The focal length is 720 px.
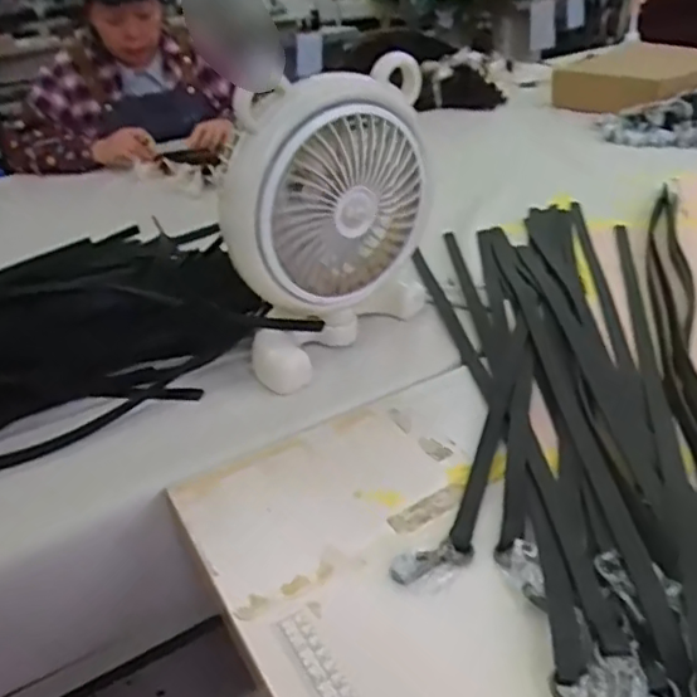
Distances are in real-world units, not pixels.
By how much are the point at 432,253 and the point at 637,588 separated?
602 mm

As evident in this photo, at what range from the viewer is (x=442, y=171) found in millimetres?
1239

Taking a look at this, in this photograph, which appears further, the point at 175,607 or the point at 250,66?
the point at 250,66

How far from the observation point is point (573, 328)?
0.69 meters

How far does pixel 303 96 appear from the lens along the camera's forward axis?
610mm

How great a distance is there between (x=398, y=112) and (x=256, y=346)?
268 millimetres

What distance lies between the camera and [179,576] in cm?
62.2

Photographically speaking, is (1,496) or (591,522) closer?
(591,522)

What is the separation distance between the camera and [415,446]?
0.58 m

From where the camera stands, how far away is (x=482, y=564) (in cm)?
46.7

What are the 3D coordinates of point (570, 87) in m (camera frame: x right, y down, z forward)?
(0.483, -0.567, 1.554)

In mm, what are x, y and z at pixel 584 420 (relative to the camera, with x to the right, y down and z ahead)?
(184, 57, 559)

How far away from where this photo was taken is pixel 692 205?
99.0 cm

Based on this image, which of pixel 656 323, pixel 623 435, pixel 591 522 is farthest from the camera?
pixel 656 323

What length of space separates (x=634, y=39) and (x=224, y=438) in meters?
1.66

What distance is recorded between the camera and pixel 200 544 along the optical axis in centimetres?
50.9

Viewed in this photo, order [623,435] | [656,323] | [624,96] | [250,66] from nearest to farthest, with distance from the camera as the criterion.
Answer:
1. [623,435]
2. [656,323]
3. [624,96]
4. [250,66]

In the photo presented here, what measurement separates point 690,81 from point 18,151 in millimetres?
1501

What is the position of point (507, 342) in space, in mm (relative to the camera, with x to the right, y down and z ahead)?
(155, -6, 697)

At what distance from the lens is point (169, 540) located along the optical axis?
1.956 ft

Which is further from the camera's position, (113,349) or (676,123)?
(676,123)

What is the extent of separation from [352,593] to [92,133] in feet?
5.01

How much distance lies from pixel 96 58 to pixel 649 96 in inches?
49.24
